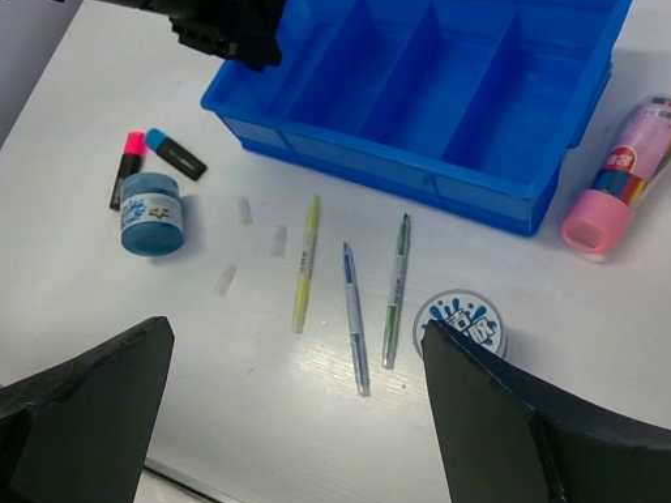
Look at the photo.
<question>distance from camera to the point at column 17, row 341? Round it.</question>
<answer>0.60 metres</answer>
<question>distance from camera to the point at column 86, row 433? Round it.</question>
<answer>0.09 metres</answer>
<question>distance from camera to the point at column 503, row 248? Round it.</question>
<answer>0.44 metres</answer>
<question>distance from camera to the point at column 661, row 170? Round it.</question>
<answer>0.43 metres</answer>
